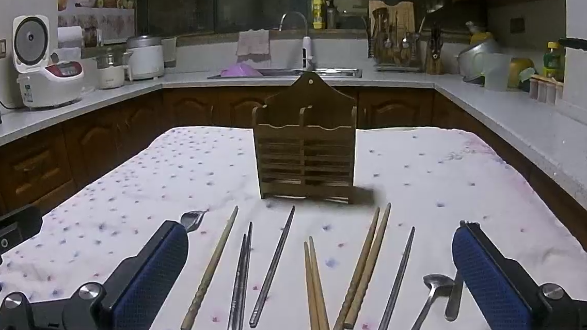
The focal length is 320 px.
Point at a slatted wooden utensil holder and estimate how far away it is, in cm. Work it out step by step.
Pixel: (304, 125)
Endpoints: (301, 196), (306, 71)
Apparent size = √((306 − 301)² + (196 − 71)²) = 125 px
Actual size ≈ 18.9 cm
Distance from the camera = focal length × actual size ÷ apparent size = 320 × 18.9 ÷ 125 = 48.4 cm
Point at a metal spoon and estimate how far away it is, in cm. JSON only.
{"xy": [439, 284], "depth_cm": 28.0}
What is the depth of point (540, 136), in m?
0.57
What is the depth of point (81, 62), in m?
1.48
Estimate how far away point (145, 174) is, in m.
0.54
